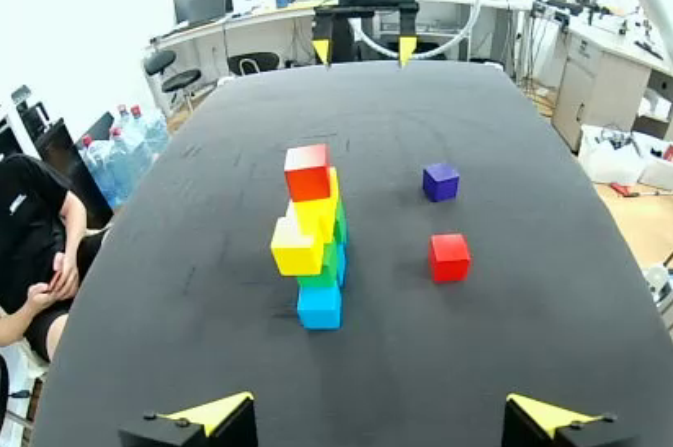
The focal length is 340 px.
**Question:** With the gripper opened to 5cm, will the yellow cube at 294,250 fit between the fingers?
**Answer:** Yes

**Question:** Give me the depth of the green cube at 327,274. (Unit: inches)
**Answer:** ~10.4in

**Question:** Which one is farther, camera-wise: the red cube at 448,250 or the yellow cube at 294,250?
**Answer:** The red cube

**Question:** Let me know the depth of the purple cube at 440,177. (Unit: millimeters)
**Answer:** ~360mm

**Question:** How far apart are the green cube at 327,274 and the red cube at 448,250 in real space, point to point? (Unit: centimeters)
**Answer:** ~10.8cm

